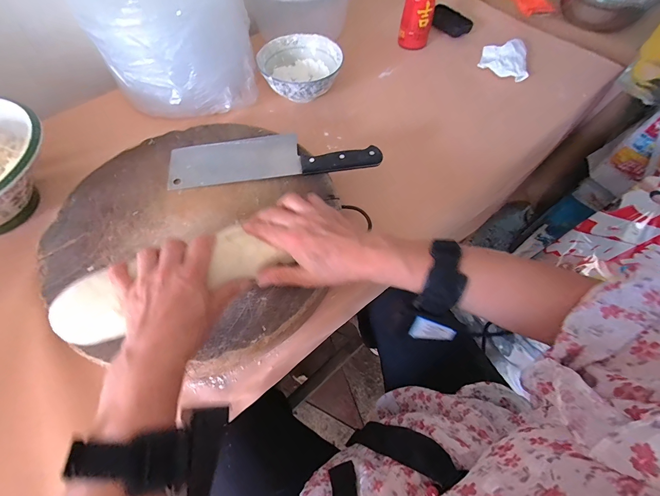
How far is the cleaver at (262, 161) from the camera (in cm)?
43.0
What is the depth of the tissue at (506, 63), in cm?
61.2
